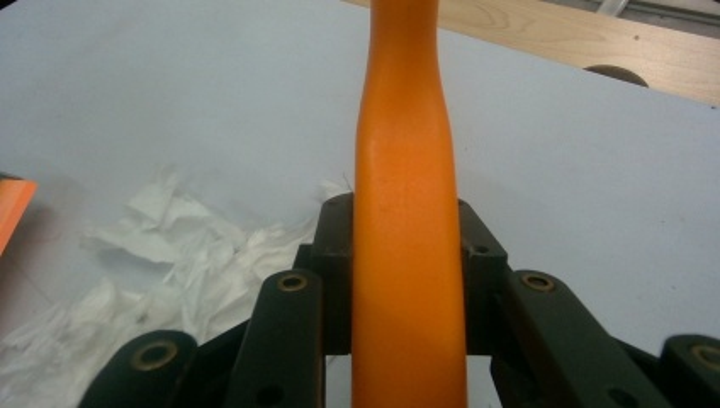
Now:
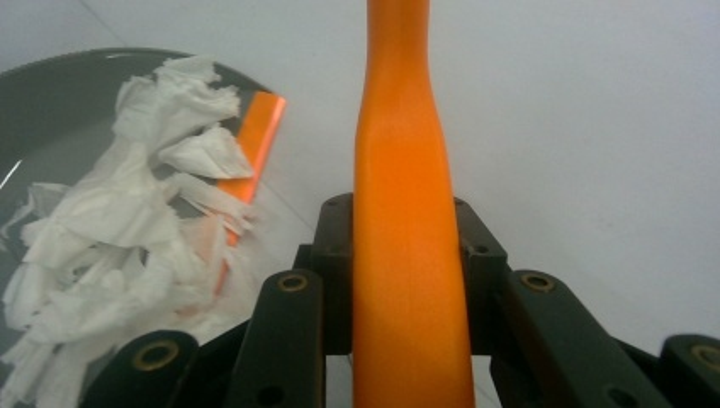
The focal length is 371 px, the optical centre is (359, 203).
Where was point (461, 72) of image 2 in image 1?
[221, 165]
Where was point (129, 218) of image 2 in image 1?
out of view
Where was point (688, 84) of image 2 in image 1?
hidden
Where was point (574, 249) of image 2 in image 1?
hidden
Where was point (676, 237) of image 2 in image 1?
hidden
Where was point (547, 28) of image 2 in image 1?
[298, 112]
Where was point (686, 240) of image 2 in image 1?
hidden
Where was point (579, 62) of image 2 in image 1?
[319, 141]
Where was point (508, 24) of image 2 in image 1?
[267, 113]
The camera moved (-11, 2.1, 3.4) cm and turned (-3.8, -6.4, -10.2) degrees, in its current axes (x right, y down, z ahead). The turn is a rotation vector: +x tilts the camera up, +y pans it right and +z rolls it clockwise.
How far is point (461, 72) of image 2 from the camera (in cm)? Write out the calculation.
Same point in image 1: (221, 165)
Lens distortion: small
Without the rotation = (221, 165) rotated by (3.8, 6.4, 10.2) degrees = (276, 122)
Disparity in x = 276 − 461 = -185 px
Pixels from centre = 276 − 359 = -83 px
Depth = (focal length × move right − pixels from centre × move ahead) / disparity = (371 × (-11) − (-83) × 3.4) / (-185) = (-4081 − (-282.2)) / (-185) = -3798.8 / (-185) = 20.5 cm
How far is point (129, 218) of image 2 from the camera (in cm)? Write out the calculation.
Same point in image 1: out of view, so can't triangulate
Depth by eye ≈ 15.5 cm
